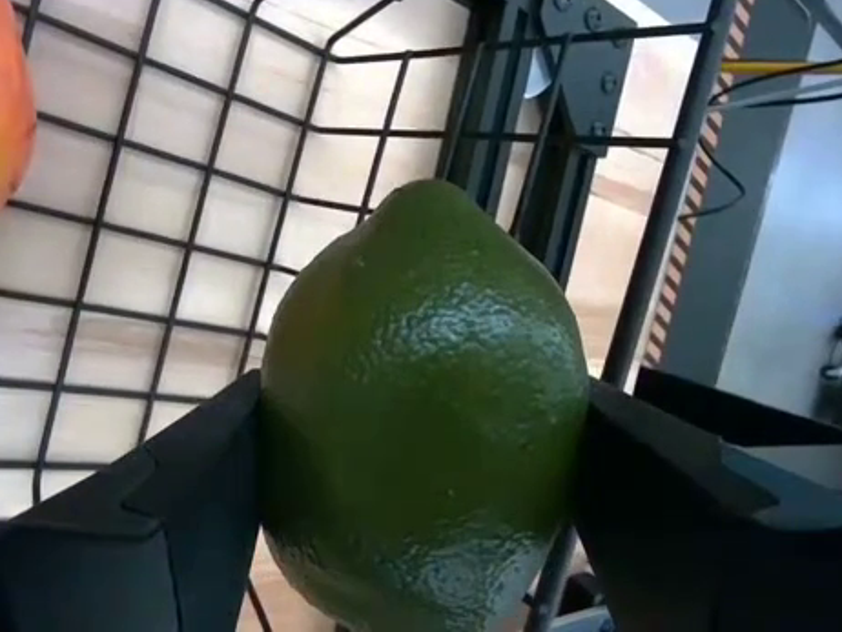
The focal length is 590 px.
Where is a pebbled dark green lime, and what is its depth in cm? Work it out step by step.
Pixel: (427, 366)
Edge pixels: (263, 407), (584, 407)
Span in the image = 584 - 263 = 321 px
Actual span ≈ 4.8 cm
Distance from the camera = focal length * actual span / span in the image = 590 * 4.8 / 321 = 8.8 cm
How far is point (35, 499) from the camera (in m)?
0.18
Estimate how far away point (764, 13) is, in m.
1.93
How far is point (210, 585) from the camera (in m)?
0.07
